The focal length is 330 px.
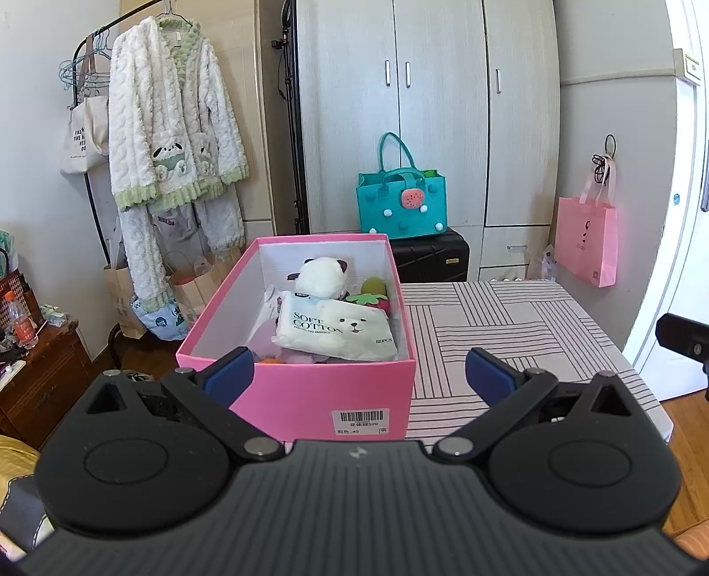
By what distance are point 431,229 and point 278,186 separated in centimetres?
67.9

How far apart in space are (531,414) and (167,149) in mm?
1030

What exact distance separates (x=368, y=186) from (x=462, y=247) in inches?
14.98

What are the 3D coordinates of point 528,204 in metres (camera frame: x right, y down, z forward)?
(0.719, -0.290, 1.237)

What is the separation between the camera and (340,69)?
100.3 cm

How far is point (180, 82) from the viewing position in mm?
820

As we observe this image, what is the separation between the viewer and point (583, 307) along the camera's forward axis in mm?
1038

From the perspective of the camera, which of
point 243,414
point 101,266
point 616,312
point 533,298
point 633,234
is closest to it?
point 243,414

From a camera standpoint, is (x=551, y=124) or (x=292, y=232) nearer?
(x=551, y=124)

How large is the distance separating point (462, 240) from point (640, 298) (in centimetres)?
65.1

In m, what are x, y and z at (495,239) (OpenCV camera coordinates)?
(0.584, -0.146, 1.306)

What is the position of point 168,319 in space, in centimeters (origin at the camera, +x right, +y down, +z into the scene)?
(-74.9, 18.3, 115.6)

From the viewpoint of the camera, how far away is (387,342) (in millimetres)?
371

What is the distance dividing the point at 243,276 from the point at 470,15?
3.981ft

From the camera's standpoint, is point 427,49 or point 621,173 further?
point 427,49

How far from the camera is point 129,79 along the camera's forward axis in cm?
62.4

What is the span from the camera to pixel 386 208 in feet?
3.44

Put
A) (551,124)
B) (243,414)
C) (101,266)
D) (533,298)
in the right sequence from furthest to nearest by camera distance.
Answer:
(101,266) > (551,124) > (533,298) > (243,414)

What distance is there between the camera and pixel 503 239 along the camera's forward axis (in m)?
1.31

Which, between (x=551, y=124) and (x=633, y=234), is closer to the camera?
(x=633, y=234)

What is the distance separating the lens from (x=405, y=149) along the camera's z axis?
112.5cm

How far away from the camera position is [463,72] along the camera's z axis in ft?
3.30

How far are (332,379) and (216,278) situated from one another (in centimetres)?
101.2
